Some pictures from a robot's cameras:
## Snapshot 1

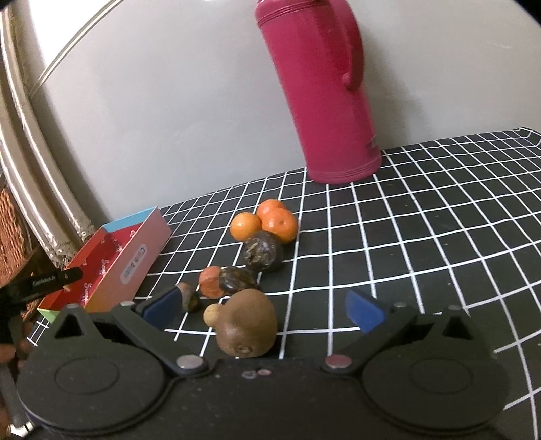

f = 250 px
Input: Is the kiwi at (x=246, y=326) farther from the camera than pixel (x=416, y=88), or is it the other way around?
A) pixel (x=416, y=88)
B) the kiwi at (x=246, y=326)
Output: A)
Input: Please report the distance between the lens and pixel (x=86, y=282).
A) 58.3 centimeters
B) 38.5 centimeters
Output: B)
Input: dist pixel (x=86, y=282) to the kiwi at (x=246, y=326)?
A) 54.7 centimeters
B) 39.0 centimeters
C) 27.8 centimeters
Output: B)
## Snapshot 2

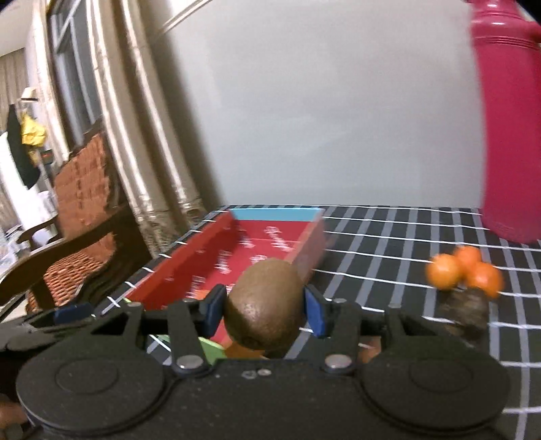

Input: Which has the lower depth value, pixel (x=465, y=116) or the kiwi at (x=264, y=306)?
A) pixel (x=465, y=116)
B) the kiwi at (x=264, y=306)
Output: B)
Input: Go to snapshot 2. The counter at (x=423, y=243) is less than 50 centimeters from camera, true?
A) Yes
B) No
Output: A)
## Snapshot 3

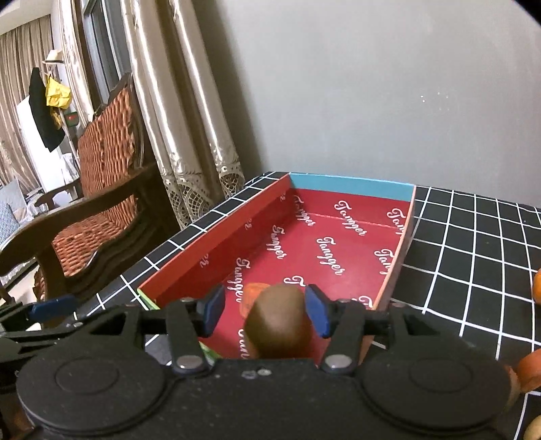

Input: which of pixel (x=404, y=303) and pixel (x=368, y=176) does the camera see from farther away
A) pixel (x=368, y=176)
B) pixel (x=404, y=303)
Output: A)
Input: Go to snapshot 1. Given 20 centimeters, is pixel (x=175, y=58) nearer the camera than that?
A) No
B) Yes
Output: A)
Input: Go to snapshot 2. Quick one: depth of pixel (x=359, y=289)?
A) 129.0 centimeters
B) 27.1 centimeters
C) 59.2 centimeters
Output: B)
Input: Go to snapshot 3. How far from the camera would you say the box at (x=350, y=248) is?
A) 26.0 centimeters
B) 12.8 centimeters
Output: A)
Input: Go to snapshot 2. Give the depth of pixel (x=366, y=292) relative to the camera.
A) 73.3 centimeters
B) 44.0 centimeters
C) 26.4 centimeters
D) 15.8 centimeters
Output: C)
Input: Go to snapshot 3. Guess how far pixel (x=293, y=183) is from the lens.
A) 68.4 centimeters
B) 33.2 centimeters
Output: B)
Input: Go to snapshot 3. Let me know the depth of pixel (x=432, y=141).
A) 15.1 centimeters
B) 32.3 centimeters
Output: B)
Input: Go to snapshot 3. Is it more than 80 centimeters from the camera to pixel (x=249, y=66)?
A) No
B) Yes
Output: A)
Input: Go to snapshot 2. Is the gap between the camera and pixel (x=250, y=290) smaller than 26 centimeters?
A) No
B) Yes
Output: B)
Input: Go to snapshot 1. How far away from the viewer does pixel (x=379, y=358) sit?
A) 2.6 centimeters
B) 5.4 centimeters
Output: B)
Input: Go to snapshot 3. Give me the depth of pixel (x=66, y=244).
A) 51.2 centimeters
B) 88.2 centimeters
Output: B)
